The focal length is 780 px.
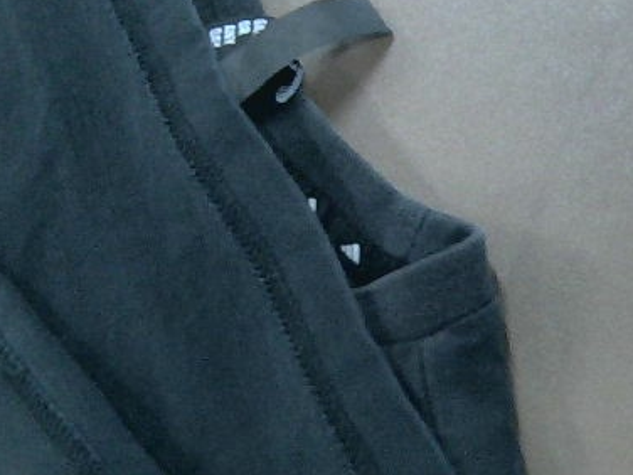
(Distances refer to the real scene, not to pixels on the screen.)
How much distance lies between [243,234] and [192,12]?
0.213 feet

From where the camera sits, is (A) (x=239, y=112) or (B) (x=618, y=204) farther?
(A) (x=239, y=112)

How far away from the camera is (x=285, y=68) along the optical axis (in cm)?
20.1

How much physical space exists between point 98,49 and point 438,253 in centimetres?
11.7

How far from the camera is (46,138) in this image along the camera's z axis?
227 mm

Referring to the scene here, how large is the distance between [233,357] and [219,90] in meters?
0.068

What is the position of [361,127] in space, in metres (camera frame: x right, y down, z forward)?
(0.012, -0.028, 0.203)

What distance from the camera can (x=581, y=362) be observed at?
0.166 meters

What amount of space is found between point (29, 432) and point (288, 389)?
6.8cm

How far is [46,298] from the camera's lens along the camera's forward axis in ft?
0.708

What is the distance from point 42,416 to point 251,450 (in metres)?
0.055

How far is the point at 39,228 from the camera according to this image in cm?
22.1

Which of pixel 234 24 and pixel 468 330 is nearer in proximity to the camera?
pixel 468 330

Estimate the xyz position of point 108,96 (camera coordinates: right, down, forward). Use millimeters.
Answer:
(-56, -38, 222)

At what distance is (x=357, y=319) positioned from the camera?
17.6 centimetres

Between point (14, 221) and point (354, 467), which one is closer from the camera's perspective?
point (354, 467)

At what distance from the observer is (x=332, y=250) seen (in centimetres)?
18.5

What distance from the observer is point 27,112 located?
23.3cm

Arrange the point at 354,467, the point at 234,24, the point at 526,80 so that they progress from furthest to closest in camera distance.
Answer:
1. the point at 234,24
2. the point at 526,80
3. the point at 354,467

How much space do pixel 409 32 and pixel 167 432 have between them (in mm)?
118

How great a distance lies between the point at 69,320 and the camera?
0.211m

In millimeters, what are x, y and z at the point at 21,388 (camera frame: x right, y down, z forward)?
(-74, 38, 203)

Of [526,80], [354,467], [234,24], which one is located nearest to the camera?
[354,467]
